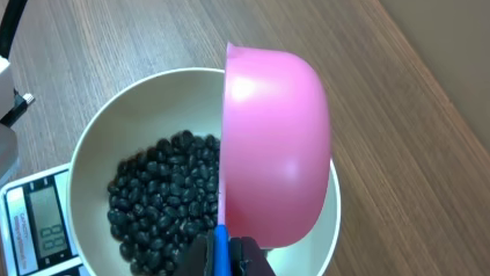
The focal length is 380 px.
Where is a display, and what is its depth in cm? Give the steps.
Position in the image: (43, 200)
Edge pixels: (41, 189), (53, 253)
Size in the image = √((53 - 41)² + (253 - 189)²) = 65 px
Real size ≈ 4.9 cm
Depth = focal length × real size / size in the image = 380 × 4.9 / 65 = 28.6 cm
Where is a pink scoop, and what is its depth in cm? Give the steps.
Position in the image: (275, 146)
Edge pixels: (222, 144), (329, 151)
Size in the image = √((329 - 222)² + (151 - 144)²) = 107 px
Real size ≈ 3.5 cm
Depth = focal length × real size / size in the image = 380 × 3.5 / 107 = 12.4 cm
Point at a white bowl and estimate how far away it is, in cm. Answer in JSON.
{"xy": [169, 102], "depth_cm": 27.9}
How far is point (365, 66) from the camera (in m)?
0.437
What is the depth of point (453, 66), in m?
0.433
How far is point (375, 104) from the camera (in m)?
0.414
